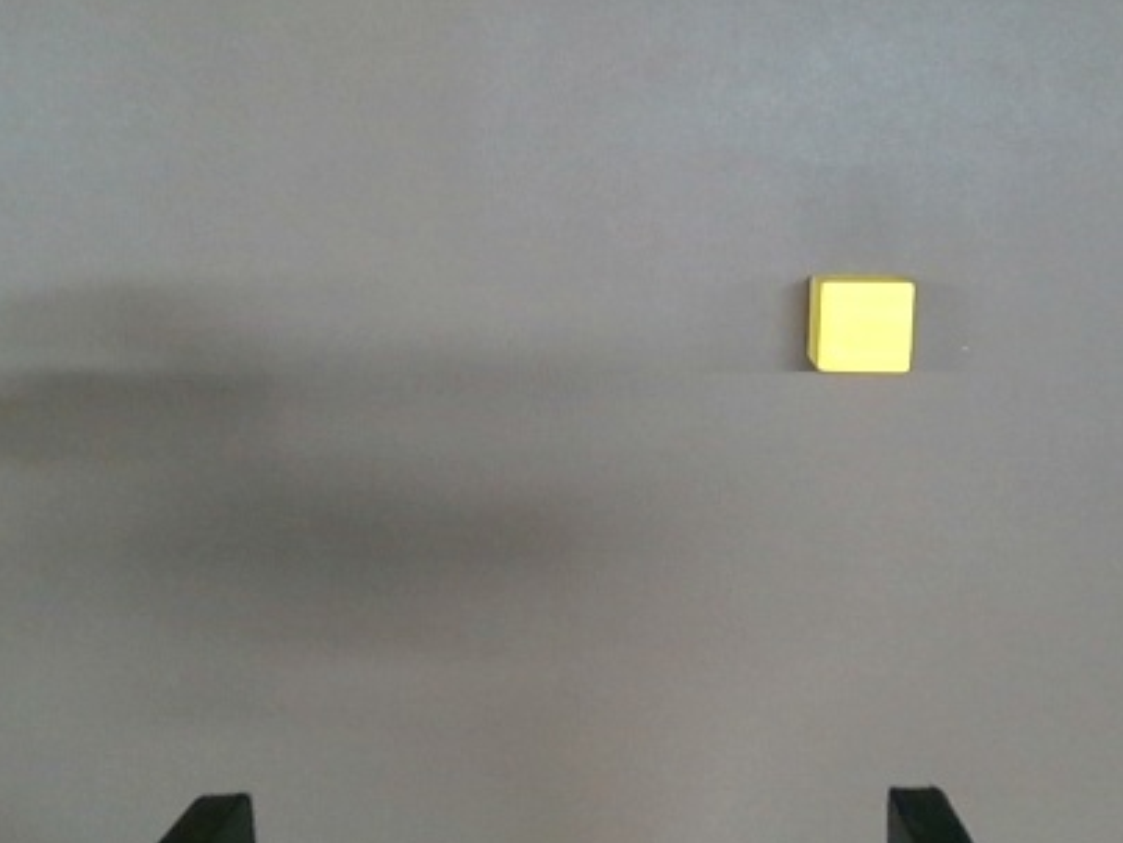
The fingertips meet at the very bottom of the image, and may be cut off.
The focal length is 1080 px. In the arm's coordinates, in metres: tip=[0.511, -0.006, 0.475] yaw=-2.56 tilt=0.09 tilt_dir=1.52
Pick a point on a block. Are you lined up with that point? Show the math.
Block: at (860, 325)
Going straight down, the gripper lands at: (661, 369)
Error right in the image ~ 0.108 m
Error up in the image ~ 0.030 m
Image right, in the arm's axes = (cos(yaw), sin(yaw)) = (cos(-2.56), sin(-2.56)) = (-0.836, -0.549)
Image up, in the arm's axes = (-sin(yaw), cos(yaw)) = (0.549, -0.836)
Move = error right * image right + error up * image up = 0.108 * (-0.836, -0.549) + 0.030 * (0.549, -0.836) = (-0.074, -0.084) m
New position = tip + move = (0.511, -0.006) + (-0.074, -0.084) = (0.437, -0.090) m
Length of the move = sqrt((-0.074)**2 + (-0.084)**2) = 0.112 m
Lined up (within 0.02 m)? 0.112 >= 0.02, so no
